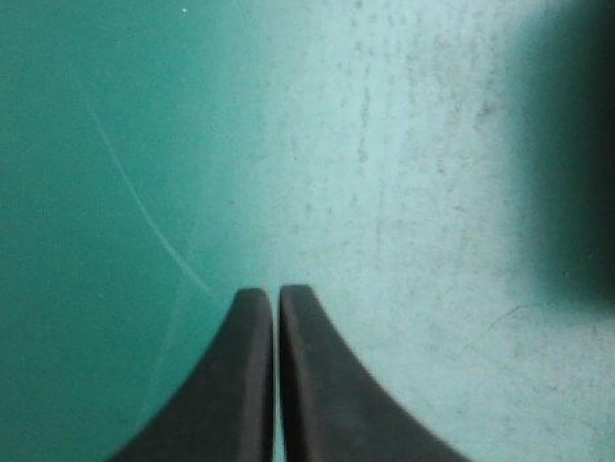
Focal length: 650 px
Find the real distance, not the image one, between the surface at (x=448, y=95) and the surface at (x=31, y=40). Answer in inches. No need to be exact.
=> 7 in
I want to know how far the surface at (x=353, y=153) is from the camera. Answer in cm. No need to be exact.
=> 29 cm
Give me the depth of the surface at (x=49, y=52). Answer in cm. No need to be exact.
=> 28 cm
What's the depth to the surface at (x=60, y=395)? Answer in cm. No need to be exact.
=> 27 cm
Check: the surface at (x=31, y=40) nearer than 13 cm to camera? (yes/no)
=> no
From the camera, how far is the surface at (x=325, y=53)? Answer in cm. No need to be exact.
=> 29 cm
